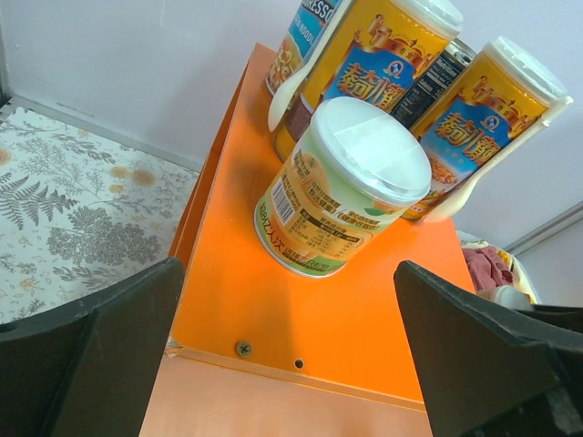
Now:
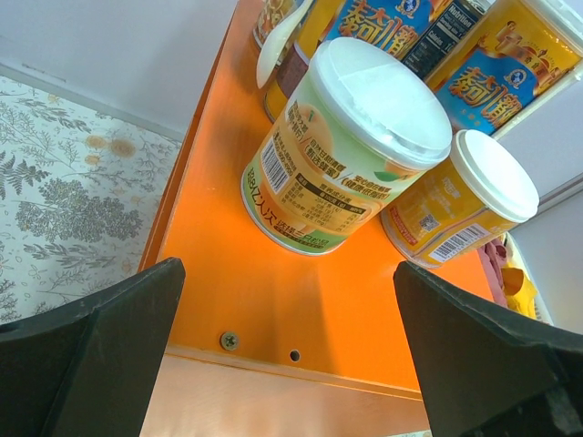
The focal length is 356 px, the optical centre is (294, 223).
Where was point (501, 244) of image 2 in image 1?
[507, 269]
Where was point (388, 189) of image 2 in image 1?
[377, 222]
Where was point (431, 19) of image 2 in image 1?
[415, 77]
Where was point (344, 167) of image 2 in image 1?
[340, 204]
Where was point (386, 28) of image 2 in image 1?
[377, 86]
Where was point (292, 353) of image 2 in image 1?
[297, 361]
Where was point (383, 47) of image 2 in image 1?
[374, 101]
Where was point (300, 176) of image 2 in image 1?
[303, 211]
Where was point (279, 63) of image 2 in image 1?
[289, 108]
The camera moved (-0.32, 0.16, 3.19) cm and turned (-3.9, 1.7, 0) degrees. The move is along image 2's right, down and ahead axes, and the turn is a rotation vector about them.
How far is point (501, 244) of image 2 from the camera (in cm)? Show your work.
Same point in image 1: (507, 269)
Lens distortion: small
With the camera's turn undone = (507, 269) rotated by (3.9, -1.7, 0) degrees = (492, 244)
Shift in x = 492 - 501 = -9 px, too small to triangulate
Estimated depth: about 81.0 cm
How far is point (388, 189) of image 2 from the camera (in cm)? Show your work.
Same point in image 1: (377, 222)
Lens distortion: small
With the camera's turn undone = (377, 222) rotated by (3.9, -1.7, 0) degrees = (366, 198)
Shift in x = 366 - 388 = -22 px
Pixels from centre = 366 - 294 = 72 px
Depth = (focal length * move right - pixels from centre * move ahead) / shift = (356 * (-0.32) - 72 * 3.19) / (-22) = (-113.92 - 229.68) / (-22) = -343.6 / (-22) = 15.6 cm
